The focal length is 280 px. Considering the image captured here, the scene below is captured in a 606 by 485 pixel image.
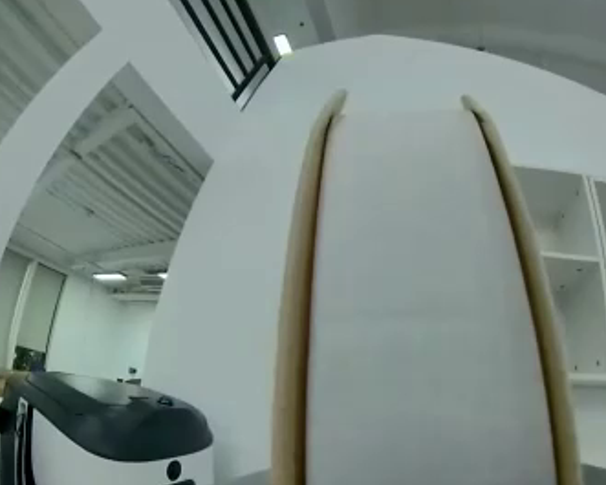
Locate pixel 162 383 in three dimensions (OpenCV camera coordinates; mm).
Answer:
(-669, 570, 1172)

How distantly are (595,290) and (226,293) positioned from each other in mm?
1323

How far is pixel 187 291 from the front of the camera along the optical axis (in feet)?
4.472

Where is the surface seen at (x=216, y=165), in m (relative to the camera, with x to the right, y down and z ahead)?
(-0.531, -0.471, 1.836)

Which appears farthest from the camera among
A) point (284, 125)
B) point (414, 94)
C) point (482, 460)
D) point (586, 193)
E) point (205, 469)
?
point (284, 125)

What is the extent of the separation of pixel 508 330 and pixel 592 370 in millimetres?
784

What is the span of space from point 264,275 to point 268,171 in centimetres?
61.7

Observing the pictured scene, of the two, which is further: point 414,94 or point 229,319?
point 414,94

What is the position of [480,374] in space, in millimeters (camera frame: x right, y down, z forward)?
(41, 30, 50)

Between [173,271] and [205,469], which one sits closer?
[205,469]

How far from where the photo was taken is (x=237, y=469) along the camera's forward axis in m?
0.808

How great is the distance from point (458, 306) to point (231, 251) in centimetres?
132.9

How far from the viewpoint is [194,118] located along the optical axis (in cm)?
173.3

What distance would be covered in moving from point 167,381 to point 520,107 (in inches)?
83.58

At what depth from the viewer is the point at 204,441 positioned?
715 millimetres

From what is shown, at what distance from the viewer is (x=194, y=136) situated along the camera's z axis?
174.9 cm

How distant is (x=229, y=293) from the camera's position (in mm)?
1211

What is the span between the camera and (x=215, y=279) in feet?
4.277

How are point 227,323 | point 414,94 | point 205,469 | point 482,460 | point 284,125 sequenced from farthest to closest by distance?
point 284,125
point 414,94
point 227,323
point 205,469
point 482,460

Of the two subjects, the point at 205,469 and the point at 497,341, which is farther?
the point at 205,469

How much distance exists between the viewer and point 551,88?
1.152 meters

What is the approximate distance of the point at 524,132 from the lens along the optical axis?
103.0 centimetres

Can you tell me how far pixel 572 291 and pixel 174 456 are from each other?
124.1 centimetres
